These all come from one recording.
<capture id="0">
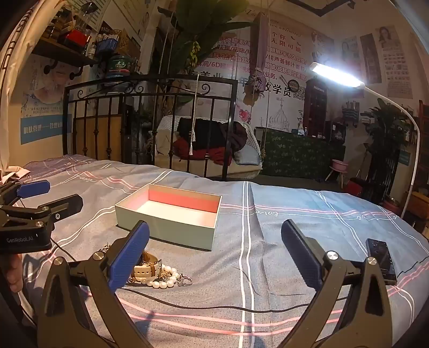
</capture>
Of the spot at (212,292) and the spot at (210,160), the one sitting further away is the spot at (210,160).
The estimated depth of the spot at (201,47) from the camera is 194 cm.
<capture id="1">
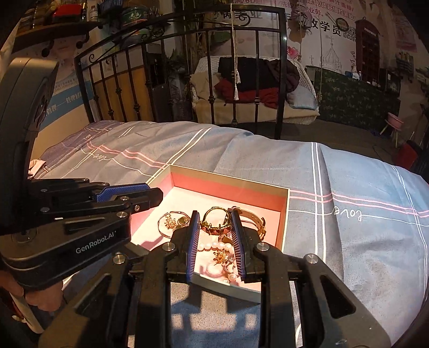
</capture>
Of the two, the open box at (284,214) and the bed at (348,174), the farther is the bed.
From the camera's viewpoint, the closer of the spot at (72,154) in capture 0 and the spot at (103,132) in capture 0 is the spot at (72,154) in capture 0.
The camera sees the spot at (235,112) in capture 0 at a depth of 261 cm.
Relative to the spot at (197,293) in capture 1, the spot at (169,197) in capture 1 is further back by 13 cm.
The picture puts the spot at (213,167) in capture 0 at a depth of 150 cm.
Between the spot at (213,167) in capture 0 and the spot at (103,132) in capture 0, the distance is 98 cm.
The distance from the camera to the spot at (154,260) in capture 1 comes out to 7 cm.
